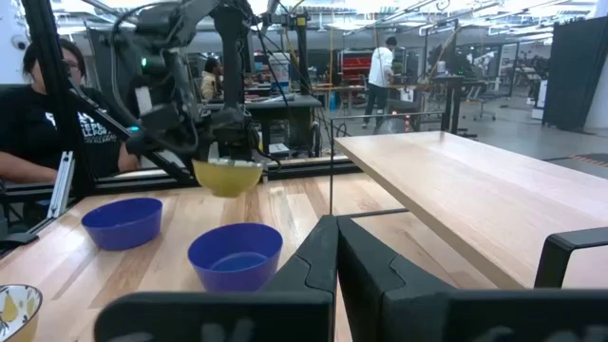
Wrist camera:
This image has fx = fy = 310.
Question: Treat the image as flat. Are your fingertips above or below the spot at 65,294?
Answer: above

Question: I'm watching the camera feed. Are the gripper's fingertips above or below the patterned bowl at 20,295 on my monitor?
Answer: above

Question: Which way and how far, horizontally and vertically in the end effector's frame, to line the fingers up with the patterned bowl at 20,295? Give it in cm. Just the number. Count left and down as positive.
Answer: (+29.5, +16.7)

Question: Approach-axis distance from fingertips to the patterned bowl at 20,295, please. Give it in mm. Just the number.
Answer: 147

